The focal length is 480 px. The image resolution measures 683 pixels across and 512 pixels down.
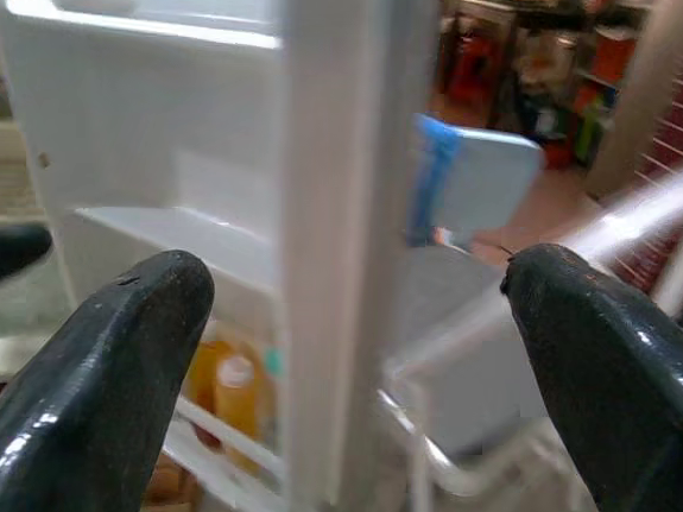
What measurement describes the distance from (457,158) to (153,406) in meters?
0.876

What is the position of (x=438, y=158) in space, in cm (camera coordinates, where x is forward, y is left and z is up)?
(88.8, -18.1, 18.3)

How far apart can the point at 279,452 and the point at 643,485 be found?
568mm

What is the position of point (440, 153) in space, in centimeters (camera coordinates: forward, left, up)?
(88.4, -18.3, 19.1)

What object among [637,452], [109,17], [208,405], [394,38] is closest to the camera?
[637,452]

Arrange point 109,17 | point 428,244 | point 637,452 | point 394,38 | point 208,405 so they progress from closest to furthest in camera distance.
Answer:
point 637,452 → point 394,38 → point 109,17 → point 208,405 → point 428,244

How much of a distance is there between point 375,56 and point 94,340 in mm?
296

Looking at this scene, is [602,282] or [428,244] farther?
[428,244]

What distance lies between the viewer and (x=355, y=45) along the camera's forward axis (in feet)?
1.013

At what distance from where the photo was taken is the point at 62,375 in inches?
2.35

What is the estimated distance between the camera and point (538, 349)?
0.296ft

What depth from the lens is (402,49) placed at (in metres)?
0.320

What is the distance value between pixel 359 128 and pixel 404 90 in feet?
0.139

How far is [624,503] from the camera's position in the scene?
0.068 m

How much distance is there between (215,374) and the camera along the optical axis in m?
0.609

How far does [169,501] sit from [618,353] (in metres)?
1.003

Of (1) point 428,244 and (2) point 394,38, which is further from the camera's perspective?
(1) point 428,244

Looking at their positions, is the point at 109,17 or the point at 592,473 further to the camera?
the point at 109,17

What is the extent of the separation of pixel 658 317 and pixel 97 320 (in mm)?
82

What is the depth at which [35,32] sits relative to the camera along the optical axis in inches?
18.31

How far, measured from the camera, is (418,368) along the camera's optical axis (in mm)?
522

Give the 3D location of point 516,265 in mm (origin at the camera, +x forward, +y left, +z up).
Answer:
(101, -37, -2)

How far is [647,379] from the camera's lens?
0.206 ft
